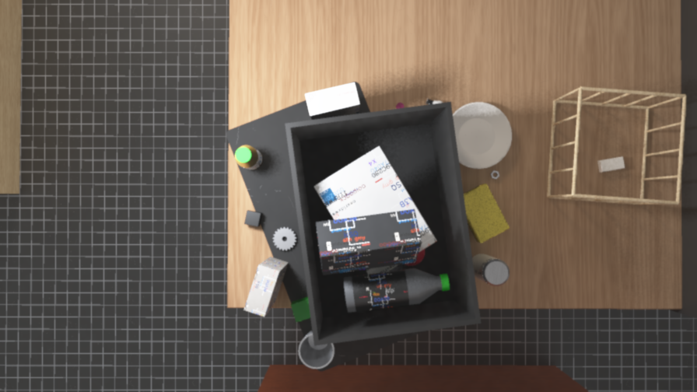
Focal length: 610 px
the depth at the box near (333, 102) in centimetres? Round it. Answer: 112 centimetres.
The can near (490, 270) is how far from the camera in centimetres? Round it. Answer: 117 centimetres.
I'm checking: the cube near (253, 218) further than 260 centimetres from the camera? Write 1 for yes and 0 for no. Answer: 0
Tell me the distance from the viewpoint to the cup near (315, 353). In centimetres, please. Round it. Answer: 127 centimetres.
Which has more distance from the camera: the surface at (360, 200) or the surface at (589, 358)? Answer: The surface at (589, 358).
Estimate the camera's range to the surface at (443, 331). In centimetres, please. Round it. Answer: 215 centimetres.
